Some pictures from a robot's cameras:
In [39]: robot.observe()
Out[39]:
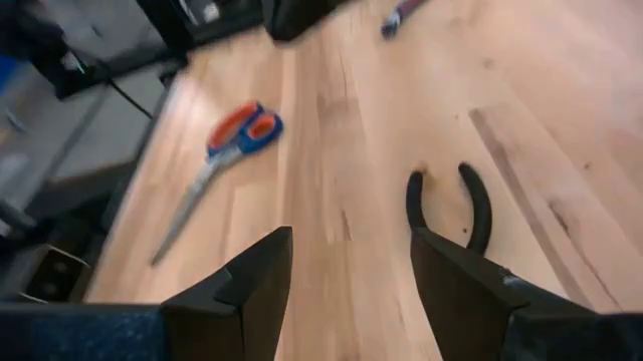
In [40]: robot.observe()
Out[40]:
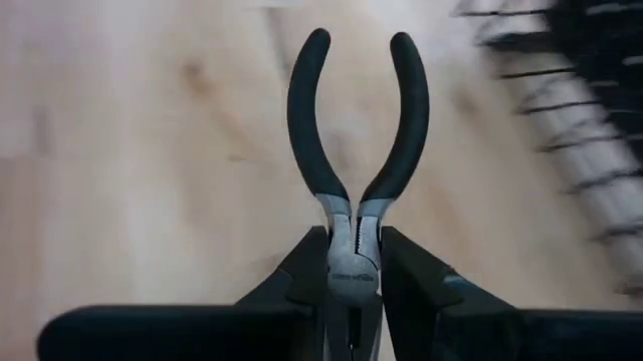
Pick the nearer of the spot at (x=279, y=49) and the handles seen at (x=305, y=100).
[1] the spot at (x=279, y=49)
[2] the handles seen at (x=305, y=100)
2
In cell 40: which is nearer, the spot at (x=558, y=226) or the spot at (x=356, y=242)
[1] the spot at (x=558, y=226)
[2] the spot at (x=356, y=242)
2
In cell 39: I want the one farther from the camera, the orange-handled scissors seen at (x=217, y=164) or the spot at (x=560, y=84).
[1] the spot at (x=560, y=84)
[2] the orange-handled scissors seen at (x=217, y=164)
2
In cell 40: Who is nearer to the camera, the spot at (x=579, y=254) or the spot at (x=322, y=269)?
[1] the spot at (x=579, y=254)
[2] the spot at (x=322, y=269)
2
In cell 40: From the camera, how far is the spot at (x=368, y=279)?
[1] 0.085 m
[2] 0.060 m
1
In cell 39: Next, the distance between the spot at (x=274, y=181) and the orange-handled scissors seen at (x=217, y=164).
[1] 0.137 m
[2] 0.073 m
2
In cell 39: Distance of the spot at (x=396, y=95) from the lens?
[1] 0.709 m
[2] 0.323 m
2
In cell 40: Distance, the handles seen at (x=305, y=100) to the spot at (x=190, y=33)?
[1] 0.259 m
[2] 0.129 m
2
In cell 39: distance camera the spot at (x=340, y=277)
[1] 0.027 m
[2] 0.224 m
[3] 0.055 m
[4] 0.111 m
2
